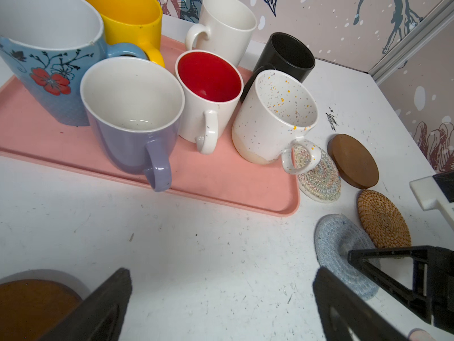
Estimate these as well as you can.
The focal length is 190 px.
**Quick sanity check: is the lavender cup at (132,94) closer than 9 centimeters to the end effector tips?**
No.

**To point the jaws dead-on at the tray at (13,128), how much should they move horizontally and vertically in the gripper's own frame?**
Left: 22.2 centimeters, up: 2.9 centimeters.

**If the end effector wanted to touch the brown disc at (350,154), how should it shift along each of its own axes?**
Right: 25.5 centimeters, down: 6.0 centimeters, forward: 27.8 centimeters.

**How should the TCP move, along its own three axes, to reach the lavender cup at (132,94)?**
Left: 9.8 centimeters, up: 5.9 centimeters, forward: 16.8 centimeters.

